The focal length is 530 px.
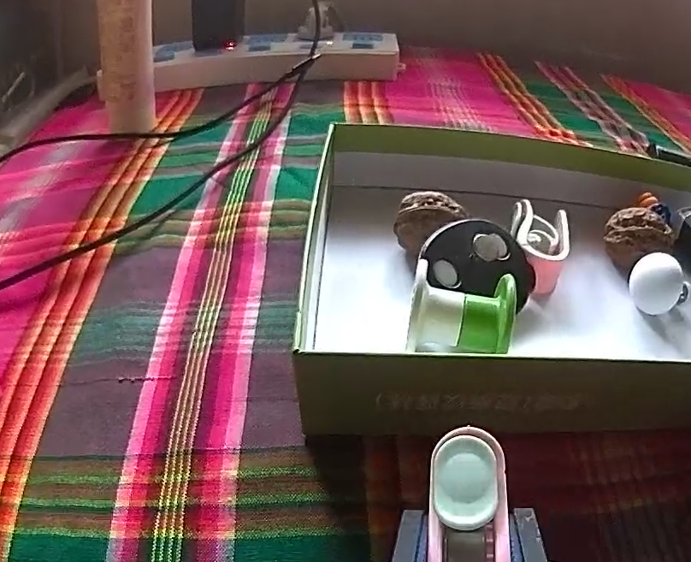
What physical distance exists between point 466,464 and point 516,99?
0.359m

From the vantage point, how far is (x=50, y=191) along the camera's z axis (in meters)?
0.282

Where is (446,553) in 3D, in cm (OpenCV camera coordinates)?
(1.9, 5.5, 9.6)

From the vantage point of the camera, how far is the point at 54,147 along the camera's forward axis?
0.334 metres

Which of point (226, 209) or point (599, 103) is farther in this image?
point (599, 103)

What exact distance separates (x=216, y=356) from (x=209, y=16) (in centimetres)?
33.8

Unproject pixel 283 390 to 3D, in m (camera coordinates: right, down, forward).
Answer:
(-0.020, 0.034, 0.166)

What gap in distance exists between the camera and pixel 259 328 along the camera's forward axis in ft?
0.618

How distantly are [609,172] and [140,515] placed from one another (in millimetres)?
254

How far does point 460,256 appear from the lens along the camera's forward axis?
18.4 cm

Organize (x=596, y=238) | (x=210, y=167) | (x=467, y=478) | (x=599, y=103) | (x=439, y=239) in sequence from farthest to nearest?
(x=599, y=103) → (x=210, y=167) → (x=596, y=238) → (x=439, y=239) → (x=467, y=478)

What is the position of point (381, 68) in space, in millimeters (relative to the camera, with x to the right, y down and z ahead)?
(21, -172, 402)

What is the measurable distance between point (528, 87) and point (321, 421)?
388 mm

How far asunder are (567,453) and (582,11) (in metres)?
0.564

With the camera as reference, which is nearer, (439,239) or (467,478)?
(467,478)

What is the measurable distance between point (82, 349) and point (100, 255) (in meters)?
0.060

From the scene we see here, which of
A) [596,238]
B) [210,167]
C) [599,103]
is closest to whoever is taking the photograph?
[596,238]

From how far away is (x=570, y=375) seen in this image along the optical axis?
0.427 feet

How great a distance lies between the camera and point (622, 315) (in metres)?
0.192

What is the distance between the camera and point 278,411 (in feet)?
0.524

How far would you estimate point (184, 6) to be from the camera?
20.08 inches

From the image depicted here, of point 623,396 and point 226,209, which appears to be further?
point 226,209

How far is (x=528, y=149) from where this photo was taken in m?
0.241
